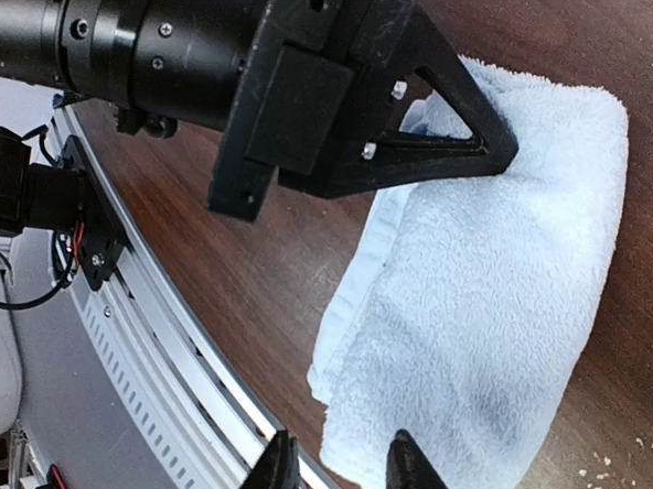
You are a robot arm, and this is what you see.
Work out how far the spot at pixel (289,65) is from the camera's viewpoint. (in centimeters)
6.8 centimeters
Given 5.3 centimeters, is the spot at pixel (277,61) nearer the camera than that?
no
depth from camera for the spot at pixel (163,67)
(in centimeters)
8.6 centimeters
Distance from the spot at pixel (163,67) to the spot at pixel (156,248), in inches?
8.4 inches
